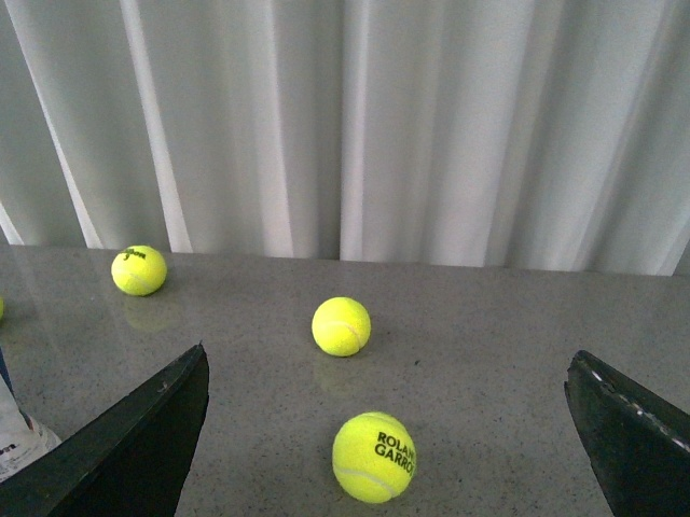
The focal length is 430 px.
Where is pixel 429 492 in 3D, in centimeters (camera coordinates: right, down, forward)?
(7.1, 19.3, 35.9)

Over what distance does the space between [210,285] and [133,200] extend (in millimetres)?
217

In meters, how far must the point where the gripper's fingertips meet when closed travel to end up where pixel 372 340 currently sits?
0.434

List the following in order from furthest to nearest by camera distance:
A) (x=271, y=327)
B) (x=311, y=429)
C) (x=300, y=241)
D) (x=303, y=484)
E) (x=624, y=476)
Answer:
(x=300, y=241) > (x=271, y=327) > (x=311, y=429) > (x=303, y=484) > (x=624, y=476)

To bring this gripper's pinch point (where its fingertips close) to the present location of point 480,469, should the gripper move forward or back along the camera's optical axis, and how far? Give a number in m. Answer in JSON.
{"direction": "forward", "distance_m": 0.279}

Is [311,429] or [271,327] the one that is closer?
[311,429]

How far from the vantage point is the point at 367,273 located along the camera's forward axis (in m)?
0.667

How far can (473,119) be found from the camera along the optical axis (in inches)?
22.71

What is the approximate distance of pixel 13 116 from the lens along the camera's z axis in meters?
0.613

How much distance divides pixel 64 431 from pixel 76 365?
0.095m

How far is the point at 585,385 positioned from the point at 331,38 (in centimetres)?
56.1

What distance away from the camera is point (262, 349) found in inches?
20.06

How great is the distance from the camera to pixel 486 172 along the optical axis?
0.607 meters

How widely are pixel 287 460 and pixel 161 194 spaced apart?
0.451 m

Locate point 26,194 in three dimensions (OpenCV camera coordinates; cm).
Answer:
(-50.7, -11.1, 67.6)

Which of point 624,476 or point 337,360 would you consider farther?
point 337,360

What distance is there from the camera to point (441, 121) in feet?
1.956

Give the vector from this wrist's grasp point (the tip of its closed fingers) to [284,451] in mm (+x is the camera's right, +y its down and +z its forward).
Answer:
(-64, 149, 289)

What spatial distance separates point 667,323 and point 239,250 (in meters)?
0.646

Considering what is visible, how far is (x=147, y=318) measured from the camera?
555 mm

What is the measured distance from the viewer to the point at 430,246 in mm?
704

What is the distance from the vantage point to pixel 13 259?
67.6cm

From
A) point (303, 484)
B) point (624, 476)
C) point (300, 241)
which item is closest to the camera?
point (624, 476)

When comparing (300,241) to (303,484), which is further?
(300,241)

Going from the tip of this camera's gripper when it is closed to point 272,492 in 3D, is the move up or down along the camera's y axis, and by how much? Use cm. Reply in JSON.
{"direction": "down", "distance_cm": 16.9}

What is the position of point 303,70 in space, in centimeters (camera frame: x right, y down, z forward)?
(-5.5, -25.1, 55.4)

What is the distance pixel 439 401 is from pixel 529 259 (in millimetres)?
371
